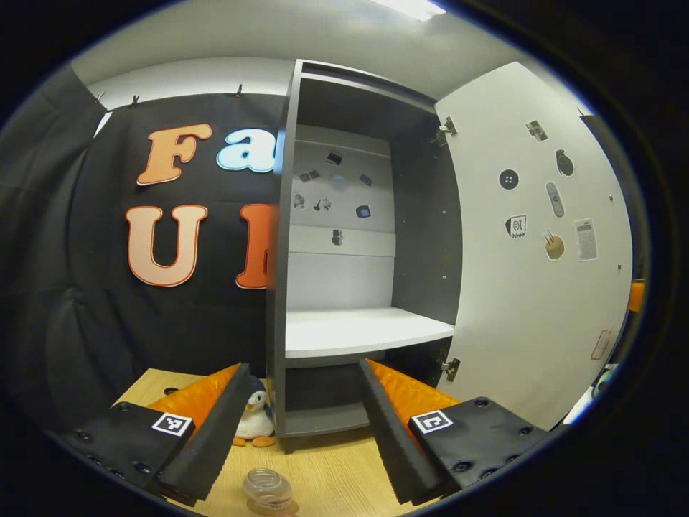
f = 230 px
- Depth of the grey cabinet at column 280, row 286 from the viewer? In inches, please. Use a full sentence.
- The estimated depth of the grey cabinet at column 280, row 286 from the camera is 10.9 inches.
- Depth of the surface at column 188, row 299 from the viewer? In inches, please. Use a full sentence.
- The estimated depth of the surface at column 188, row 299 from the camera is 21.9 inches.
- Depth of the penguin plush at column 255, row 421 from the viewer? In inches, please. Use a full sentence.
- The estimated depth of the penguin plush at column 255, row 421 from the camera is 12.7 inches.
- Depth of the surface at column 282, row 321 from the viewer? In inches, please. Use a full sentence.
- The estimated depth of the surface at column 282, row 321 from the camera is 10.6 inches.
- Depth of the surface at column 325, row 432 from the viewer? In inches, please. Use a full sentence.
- The estimated depth of the surface at column 325, row 432 from the camera is 10.9 inches.
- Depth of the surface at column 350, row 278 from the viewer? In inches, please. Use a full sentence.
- The estimated depth of the surface at column 350, row 278 from the camera is 23.9 inches.
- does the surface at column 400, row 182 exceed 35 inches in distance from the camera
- no
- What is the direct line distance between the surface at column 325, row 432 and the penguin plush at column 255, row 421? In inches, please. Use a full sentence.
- Measured in 3D, the distance from the surface at column 325, row 432 to the penguin plush at column 255, row 421 is 6.1 inches.
